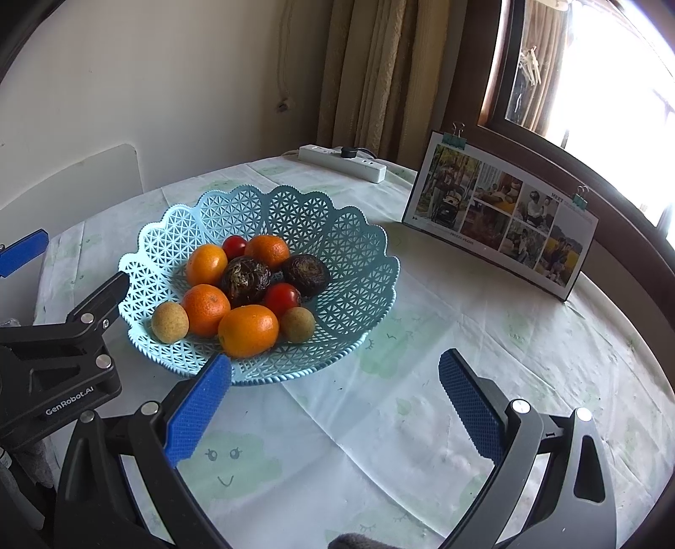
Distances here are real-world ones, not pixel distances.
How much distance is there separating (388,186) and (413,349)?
351mm

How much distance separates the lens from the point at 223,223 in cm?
24.8

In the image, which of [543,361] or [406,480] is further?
[543,361]

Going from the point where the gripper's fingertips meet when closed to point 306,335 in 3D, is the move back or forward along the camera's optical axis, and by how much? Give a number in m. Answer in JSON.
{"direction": "forward", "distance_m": 0.043}

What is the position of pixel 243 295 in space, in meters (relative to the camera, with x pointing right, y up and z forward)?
(-0.069, -0.013, 0.186)

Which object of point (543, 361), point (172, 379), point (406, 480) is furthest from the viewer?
point (543, 361)

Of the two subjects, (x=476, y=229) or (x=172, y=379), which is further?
(x=476, y=229)

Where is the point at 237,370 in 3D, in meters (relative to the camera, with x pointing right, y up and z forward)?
(-0.060, -0.056, 0.144)

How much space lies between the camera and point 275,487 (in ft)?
0.363

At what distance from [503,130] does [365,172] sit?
0.577 m

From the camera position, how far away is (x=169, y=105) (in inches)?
18.09

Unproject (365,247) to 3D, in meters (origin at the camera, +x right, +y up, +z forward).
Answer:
(0.026, 0.027, 0.225)

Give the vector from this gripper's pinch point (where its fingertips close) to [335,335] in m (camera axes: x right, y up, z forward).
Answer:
(-0.001, -0.003, 0.044)

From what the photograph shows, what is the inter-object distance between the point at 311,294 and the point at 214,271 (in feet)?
0.271

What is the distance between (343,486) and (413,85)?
32.72 inches

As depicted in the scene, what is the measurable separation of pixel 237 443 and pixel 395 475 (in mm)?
99

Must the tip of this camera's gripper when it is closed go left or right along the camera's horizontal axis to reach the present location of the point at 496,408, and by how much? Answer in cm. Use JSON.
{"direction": "right", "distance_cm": 5.1}

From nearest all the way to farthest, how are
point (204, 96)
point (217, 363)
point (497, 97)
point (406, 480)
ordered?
point (217, 363) → point (406, 480) → point (204, 96) → point (497, 97)

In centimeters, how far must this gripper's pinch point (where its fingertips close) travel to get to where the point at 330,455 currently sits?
7.1

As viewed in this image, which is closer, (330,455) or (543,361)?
(330,455)

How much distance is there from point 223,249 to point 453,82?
2.664ft

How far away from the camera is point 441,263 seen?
11.67 inches

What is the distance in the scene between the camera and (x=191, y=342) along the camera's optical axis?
0.158 metres

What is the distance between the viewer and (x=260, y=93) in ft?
2.022

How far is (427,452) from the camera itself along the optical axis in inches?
5.34

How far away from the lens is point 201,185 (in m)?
0.375

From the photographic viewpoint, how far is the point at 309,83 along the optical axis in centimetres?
68.1
